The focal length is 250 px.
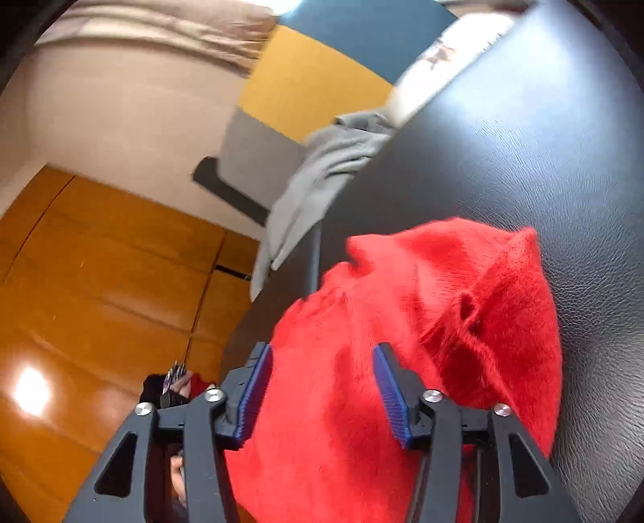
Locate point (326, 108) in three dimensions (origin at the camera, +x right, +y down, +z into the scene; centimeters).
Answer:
(1.4, -57.6, 68.5)

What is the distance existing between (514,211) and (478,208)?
33mm

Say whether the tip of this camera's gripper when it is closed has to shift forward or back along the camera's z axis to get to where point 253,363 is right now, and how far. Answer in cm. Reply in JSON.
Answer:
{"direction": "back", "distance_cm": 2.9}

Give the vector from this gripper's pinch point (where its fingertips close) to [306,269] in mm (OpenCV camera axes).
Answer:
(-27, -56, 294)

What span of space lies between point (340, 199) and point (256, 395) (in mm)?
356

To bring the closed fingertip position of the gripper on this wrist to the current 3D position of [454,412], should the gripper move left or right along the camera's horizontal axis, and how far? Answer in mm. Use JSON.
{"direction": "right", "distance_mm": 42}

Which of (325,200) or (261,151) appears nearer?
(325,200)

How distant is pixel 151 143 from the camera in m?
0.999

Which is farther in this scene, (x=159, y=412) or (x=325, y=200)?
(x=325, y=200)

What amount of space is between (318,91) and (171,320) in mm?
1204

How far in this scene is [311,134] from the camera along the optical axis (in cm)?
73.8

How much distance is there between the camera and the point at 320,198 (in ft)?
2.217

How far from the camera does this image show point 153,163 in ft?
3.617

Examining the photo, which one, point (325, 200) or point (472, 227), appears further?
point (325, 200)

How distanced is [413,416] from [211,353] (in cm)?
124.9

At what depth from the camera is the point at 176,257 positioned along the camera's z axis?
1256 millimetres

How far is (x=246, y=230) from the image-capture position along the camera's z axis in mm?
1604

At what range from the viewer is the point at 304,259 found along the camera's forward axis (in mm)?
448

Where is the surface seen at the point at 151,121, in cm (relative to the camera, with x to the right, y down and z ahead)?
(-92.2, -86.3, 88.8)

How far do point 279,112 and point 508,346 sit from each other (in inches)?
36.60

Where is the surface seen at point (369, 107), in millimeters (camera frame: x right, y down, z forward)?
(154, -564, 650)

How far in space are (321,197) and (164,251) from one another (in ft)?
3.512

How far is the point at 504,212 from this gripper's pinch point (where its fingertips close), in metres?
0.149

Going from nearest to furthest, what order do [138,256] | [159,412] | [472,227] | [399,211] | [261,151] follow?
1. [159,412]
2. [472,227]
3. [399,211]
4. [261,151]
5. [138,256]

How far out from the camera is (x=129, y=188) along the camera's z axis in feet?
3.927

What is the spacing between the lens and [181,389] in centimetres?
53.7

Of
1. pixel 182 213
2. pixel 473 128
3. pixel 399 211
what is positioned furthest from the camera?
pixel 182 213
